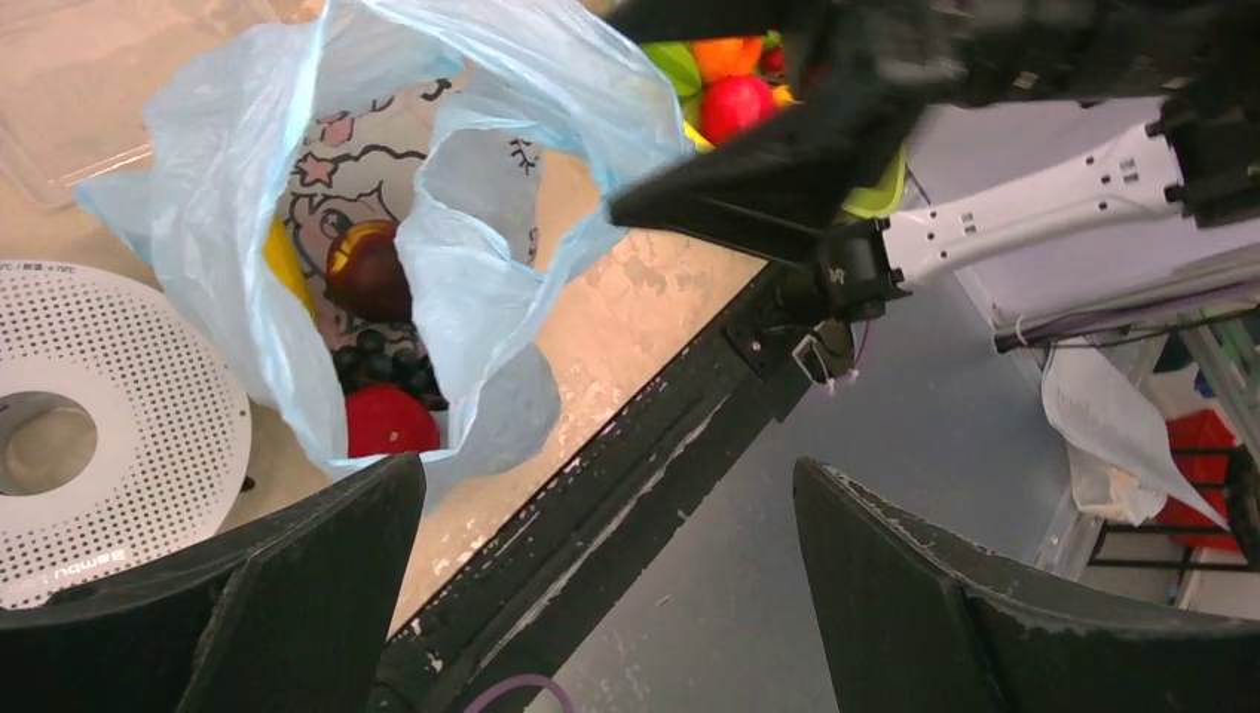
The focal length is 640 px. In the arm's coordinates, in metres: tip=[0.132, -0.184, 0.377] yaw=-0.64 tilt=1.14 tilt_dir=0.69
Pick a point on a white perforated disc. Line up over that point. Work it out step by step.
White perforated disc: at (98, 342)
Where the gripper would land: (395, 500)
Offset right in the image ≈ -0.173 m
Offset up in the image ≈ 0.081 m
Image right, in the arm's axes = (cos(yaw), sin(yaw)) = (cos(-0.64), sin(-0.64)) = (0.802, -0.597)
Image up, in the arm's axes = (-sin(yaw), cos(yaw)) = (0.597, 0.802)
Move = offset right × image right + offset up × image up = -0.173 × (0.802, -0.597) + 0.081 × (0.597, 0.802) = (-0.090, 0.168) m
New position = tip + move = (0.132, -0.184) + (-0.090, 0.168) = (0.042, -0.016) m
Distance to move = √((-0.090)² + 0.168²) = 0.191 m
Lined up before moving (within 0.02 m)? 0.191 ≥ 0.02, so no
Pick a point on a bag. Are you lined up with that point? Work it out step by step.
Bag: at (566, 89)
Where the gripper would land: (395, 500)
Offset right in the image ≈ 0.007 m
Offset up in the image ≈ 0.138 m
Image right, in the arm's axes = (cos(yaw), sin(yaw)) = (cos(-0.64), sin(-0.64)) = (0.802, -0.597)
Image up, in the arm's axes = (-sin(yaw), cos(yaw)) = (0.597, 0.802)
Move = offset right × image right + offset up × image up = 0.007 × (0.802, -0.597) + 0.138 × (0.597, 0.802) = (0.088, 0.106) m
New position = tip + move = (0.132, -0.184) + (0.088, 0.106) = (0.220, -0.078) m
Distance to move = √(0.088² + 0.106²) = 0.138 m
Lined up (within 0.02 m)? 0.138 ≥ 0.02, so no
